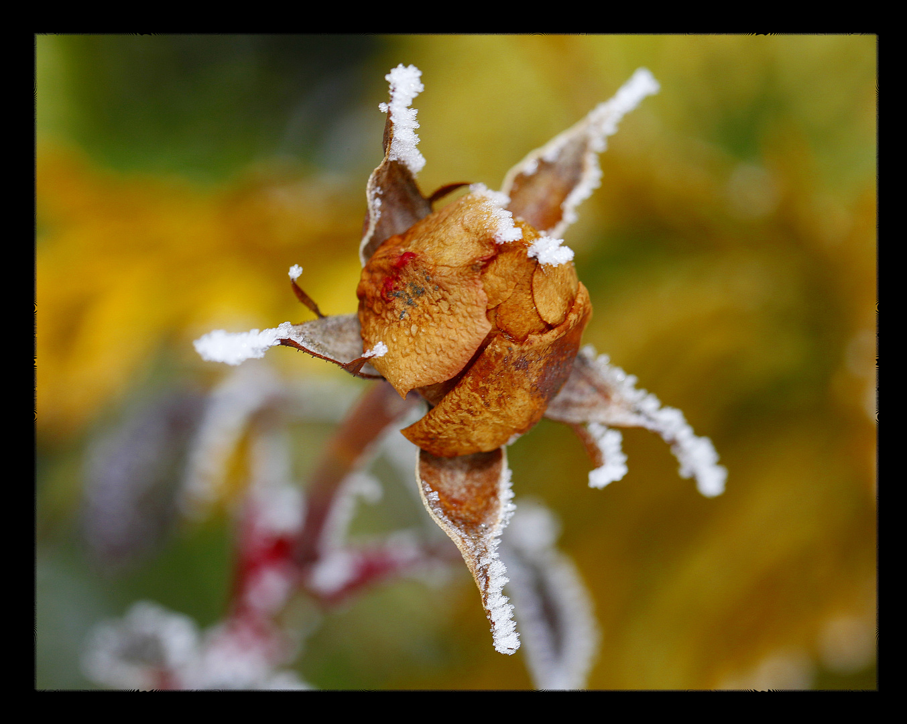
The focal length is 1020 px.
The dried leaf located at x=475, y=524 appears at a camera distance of 3 in.
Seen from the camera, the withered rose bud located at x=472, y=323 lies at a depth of 3 in.
